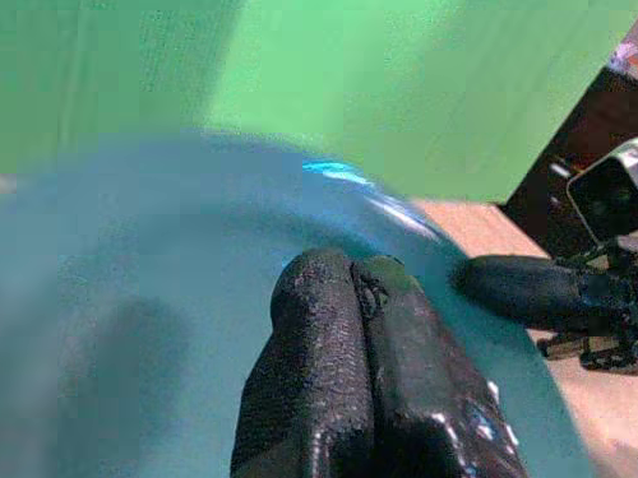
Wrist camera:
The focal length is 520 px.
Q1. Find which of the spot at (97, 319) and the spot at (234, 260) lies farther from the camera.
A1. The spot at (234, 260)

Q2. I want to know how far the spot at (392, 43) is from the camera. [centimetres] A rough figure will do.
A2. Approx. 35 centimeters

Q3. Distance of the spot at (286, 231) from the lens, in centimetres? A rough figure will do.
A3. Approx. 19 centimeters

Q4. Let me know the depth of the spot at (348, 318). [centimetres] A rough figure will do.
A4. Approx. 7 centimeters

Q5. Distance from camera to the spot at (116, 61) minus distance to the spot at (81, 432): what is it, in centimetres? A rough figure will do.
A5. Approx. 13 centimeters

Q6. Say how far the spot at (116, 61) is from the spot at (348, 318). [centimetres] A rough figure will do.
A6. Approx. 24 centimeters

